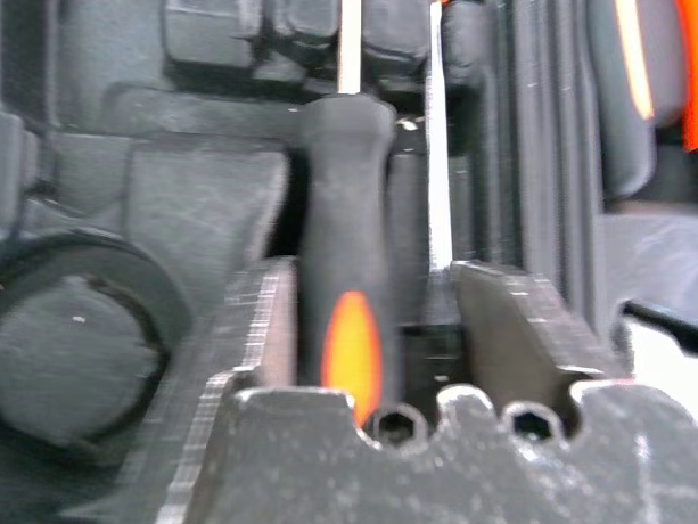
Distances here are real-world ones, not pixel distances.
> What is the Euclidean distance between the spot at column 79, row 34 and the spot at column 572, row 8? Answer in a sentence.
Going straight from the spot at column 79, row 34 to the spot at column 572, row 8 covers 12.3 cm.
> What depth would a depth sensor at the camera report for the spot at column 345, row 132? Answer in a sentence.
The z-distance from the camera to the spot at column 345, row 132 is 10.2 cm.
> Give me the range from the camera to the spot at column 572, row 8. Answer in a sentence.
Looking through the camera, the spot at column 572, row 8 is about 11.3 cm away.
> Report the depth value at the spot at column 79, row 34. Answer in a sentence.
In this image, the depth of the spot at column 79, row 34 is roughly 10.8 cm.
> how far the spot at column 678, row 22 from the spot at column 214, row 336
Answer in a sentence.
Measured in 3D, the distance from the spot at column 678, row 22 to the spot at column 214, row 336 is 15.2 cm.
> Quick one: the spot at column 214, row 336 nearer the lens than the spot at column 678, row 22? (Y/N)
Y
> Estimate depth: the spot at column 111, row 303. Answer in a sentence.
Looking through the camera, the spot at column 111, row 303 is about 9.5 cm away.
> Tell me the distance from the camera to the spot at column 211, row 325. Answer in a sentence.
From where the picture was taken, the spot at column 211, row 325 is about 6.9 cm away.
